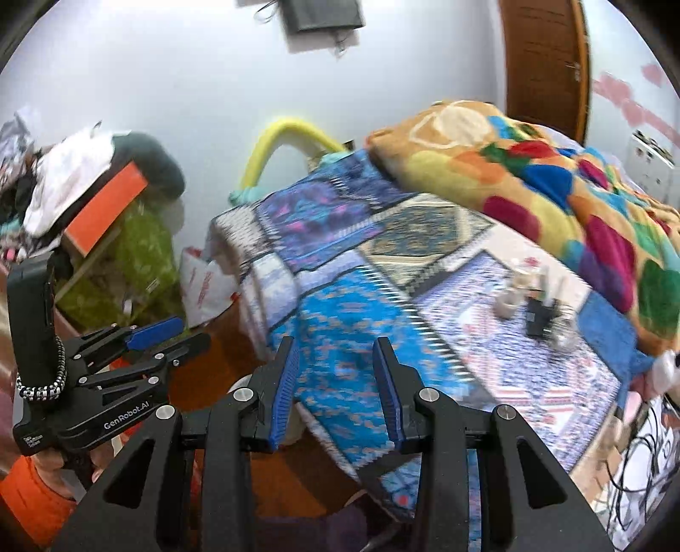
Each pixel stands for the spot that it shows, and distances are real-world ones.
Straight-line distance, the spot at pixel (383, 342) to the spot at pixel (393, 157): 66.9 cm.
By my estimate, the spot at pixel (160, 241) is 72.2 cm from the camera.
Looking at the spot at pixel (383, 342) and the spot at pixel (475, 149), the one further back is the spot at pixel (475, 149).
